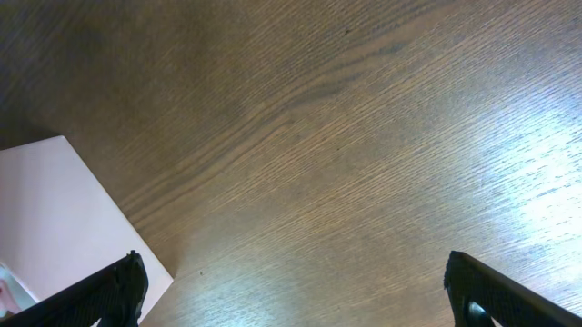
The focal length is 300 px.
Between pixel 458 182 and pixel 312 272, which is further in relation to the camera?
pixel 312 272

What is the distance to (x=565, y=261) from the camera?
0.767 ft

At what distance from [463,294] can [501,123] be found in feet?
0.582

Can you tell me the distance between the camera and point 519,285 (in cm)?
6.9

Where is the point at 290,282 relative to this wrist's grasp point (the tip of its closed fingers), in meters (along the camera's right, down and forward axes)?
(0.002, 0.084, 0.196)

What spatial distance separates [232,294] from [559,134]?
31.5cm

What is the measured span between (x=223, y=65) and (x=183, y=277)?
0.740 ft

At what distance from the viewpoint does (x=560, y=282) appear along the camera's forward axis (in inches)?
9.45

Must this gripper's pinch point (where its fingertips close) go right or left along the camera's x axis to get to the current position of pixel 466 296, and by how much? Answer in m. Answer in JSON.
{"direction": "right", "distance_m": 0.050}

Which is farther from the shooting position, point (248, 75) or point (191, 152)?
point (191, 152)

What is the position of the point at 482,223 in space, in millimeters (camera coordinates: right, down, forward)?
(157, 50, 237)

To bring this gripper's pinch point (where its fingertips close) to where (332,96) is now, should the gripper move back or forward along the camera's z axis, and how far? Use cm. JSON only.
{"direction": "forward", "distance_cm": 13.3}

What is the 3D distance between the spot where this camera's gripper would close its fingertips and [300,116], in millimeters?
160

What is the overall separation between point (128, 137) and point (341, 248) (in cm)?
22.2

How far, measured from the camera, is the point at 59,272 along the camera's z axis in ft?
0.748

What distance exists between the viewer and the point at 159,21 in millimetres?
235

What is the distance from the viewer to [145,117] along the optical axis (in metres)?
0.264

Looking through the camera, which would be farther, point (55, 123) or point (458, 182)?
point (55, 123)

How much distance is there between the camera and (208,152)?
0.263 m

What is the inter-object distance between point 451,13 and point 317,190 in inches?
6.34

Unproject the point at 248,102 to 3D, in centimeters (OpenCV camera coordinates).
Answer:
(-3.2, -4.9, 24.1)

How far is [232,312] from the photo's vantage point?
319 mm

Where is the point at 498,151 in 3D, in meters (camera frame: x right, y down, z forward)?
(0.156, -0.008, 0.217)

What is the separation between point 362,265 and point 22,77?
0.364m

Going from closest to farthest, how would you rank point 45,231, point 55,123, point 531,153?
point 531,153 < point 45,231 < point 55,123

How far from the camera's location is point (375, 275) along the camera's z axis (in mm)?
271

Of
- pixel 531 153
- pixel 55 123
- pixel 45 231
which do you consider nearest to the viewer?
pixel 531 153
